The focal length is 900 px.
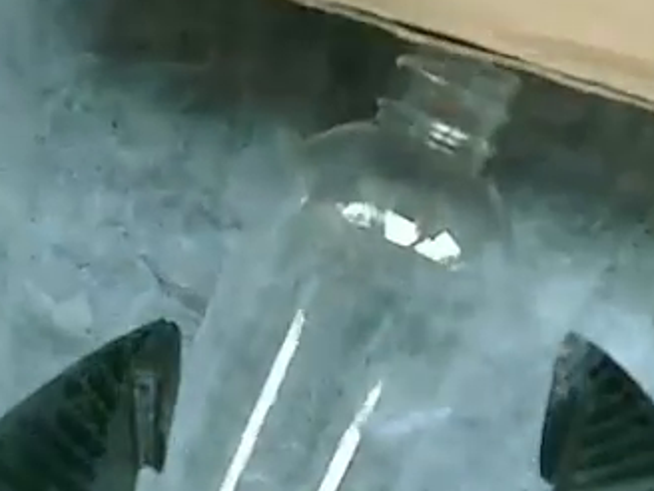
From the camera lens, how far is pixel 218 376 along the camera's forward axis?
165 millimetres

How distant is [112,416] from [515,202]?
0.270ft

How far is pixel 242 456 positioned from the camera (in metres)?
0.169

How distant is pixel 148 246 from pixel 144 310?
0.012 m

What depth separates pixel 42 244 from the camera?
6.31 inches

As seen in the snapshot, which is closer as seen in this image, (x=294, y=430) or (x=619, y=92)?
(x=619, y=92)

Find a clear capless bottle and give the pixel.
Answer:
(369, 300)

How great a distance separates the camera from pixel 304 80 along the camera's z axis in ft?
0.506

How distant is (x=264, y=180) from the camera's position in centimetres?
15.8

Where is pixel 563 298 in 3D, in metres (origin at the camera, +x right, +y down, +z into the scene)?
(0.041, 0.009, 0.162)

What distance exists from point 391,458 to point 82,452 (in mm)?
80

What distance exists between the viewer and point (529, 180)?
0.158 meters

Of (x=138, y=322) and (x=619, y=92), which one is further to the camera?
(x=138, y=322)

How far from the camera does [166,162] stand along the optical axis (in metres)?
0.157

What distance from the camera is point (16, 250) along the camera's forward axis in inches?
6.32

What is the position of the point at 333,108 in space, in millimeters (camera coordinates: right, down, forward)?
(1, -24, 155)

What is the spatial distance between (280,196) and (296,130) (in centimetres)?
1.2
